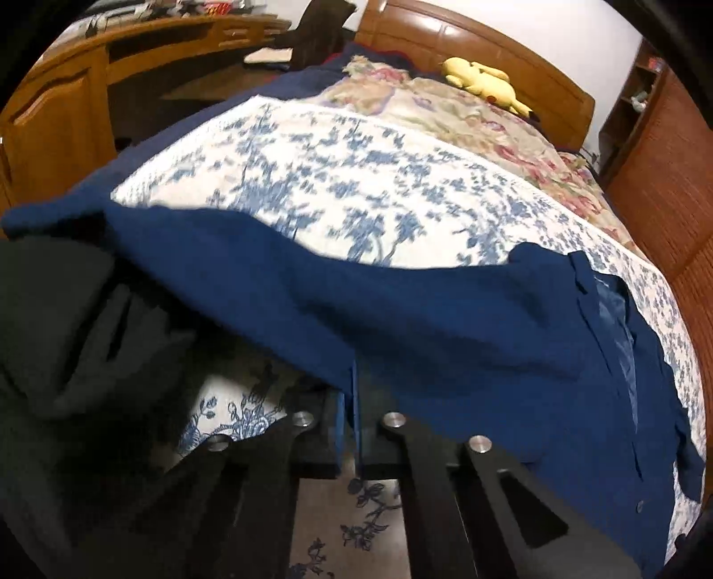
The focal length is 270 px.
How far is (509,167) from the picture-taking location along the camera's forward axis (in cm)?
46.4

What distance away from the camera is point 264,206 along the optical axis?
0.673 ft

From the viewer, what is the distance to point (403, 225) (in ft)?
0.74

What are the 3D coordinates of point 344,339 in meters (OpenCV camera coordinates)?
(-0.002, 0.019, 0.131)

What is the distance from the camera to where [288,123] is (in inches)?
12.76

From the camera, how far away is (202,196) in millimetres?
197

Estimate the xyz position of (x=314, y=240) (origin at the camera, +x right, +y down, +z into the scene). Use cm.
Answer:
(-2.4, -4.2, 19.1)

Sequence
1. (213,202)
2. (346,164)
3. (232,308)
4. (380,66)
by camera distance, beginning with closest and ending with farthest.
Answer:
(232,308), (213,202), (346,164), (380,66)

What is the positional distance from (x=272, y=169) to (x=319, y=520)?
0.28m

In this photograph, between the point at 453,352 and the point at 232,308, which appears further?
the point at 453,352

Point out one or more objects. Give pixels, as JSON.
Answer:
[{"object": "black garment", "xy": [67, 356]}]

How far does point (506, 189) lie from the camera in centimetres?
36.7

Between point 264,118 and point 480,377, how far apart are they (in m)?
0.41

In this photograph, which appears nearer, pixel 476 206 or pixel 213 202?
pixel 213 202

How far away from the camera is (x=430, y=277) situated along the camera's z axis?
0.585 feet

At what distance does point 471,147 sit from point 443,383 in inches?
20.83

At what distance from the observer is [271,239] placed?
145 mm

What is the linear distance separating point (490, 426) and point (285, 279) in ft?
0.46
